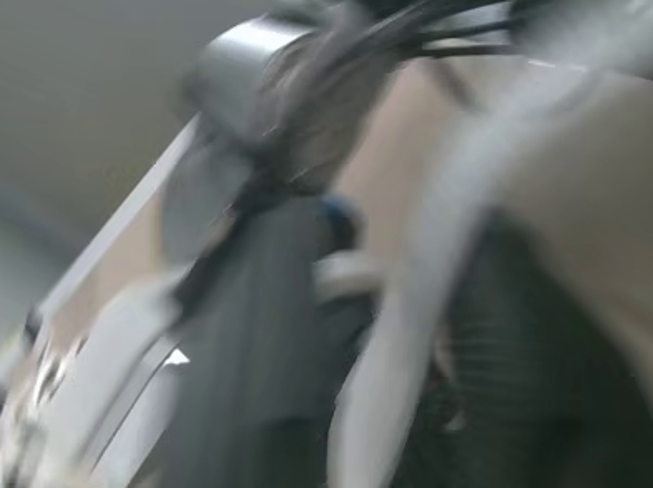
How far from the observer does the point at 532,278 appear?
0.239ft

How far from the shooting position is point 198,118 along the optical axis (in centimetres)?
26.0

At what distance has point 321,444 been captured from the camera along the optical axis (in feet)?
0.220

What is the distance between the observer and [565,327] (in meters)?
0.069

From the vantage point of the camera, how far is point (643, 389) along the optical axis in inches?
2.62
